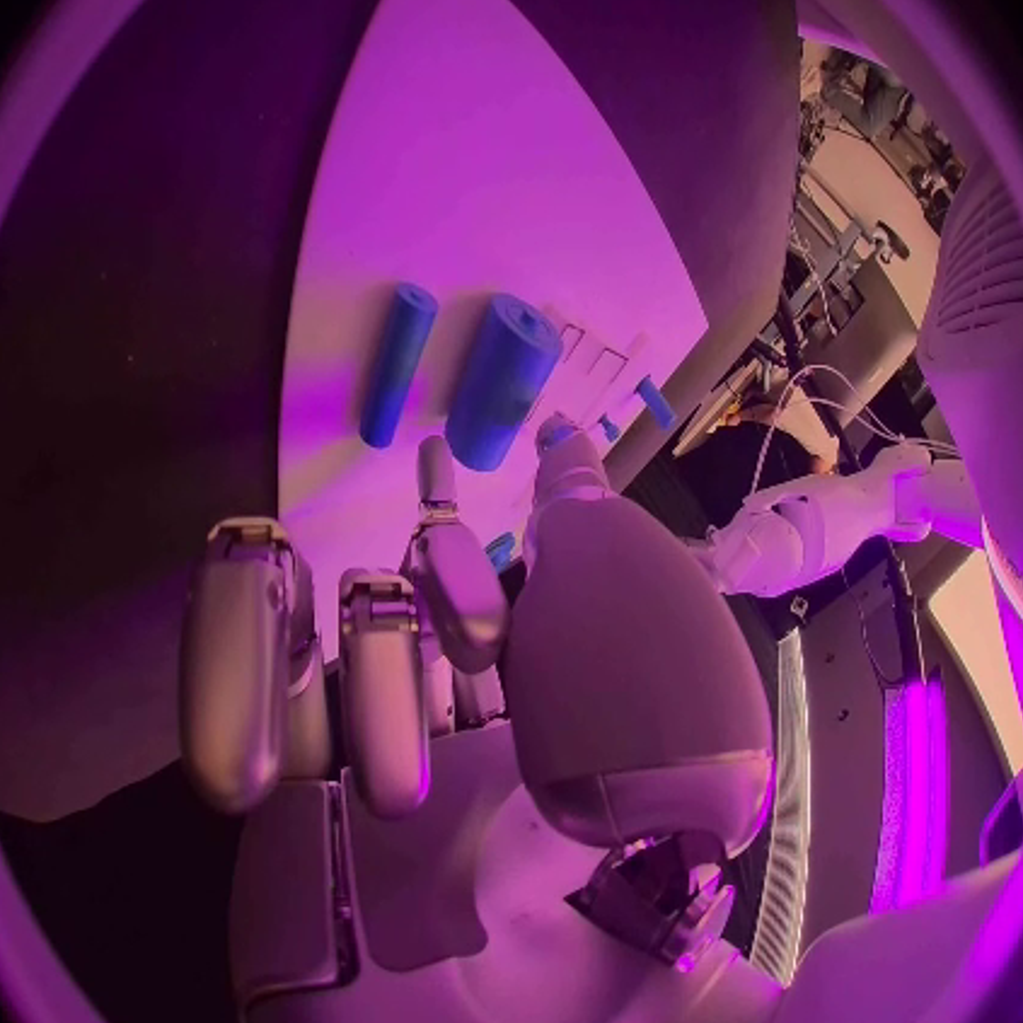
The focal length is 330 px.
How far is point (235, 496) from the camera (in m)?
0.104
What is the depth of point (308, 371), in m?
0.092
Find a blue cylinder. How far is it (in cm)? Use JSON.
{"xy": [516, 349], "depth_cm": 11.4}
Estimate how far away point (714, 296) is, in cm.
25.4
